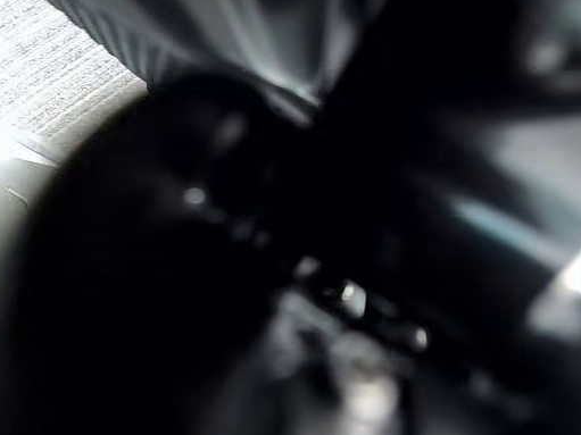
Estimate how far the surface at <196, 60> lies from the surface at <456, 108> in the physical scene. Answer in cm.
approximately 8.7 centimeters
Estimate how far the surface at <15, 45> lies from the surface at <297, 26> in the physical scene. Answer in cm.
approximately 79.9 centimeters
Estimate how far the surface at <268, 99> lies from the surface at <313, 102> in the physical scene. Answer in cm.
approximately 2.0 centimeters
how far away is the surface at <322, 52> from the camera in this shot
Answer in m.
approximately 0.113 meters
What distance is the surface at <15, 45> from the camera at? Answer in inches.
approximately 26.8 inches
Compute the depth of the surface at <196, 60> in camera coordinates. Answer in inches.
approximately 4.4 inches
